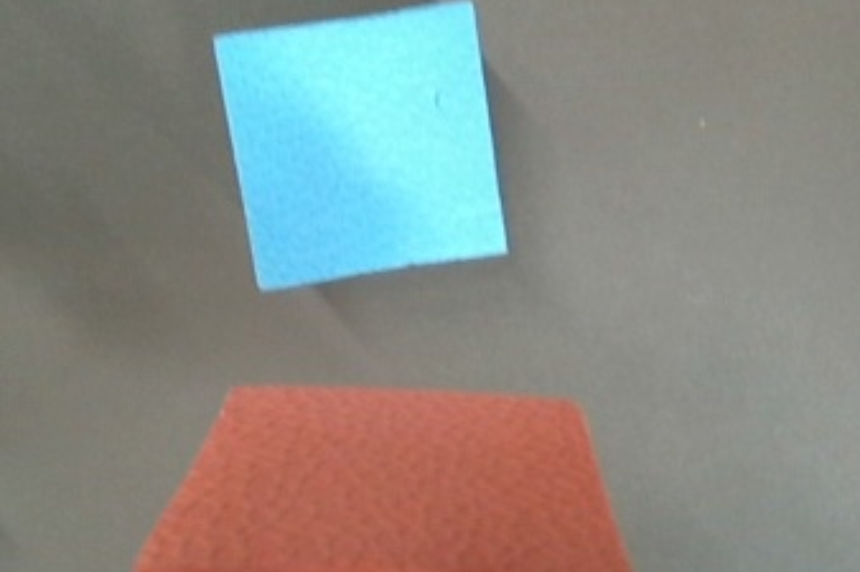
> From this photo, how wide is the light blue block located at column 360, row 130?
5.8 centimetres
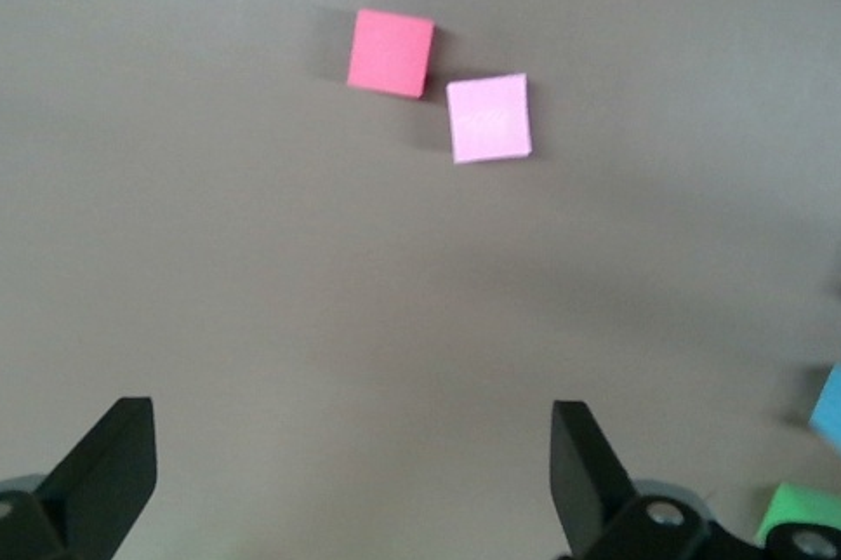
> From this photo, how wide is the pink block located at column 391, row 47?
6.0 centimetres
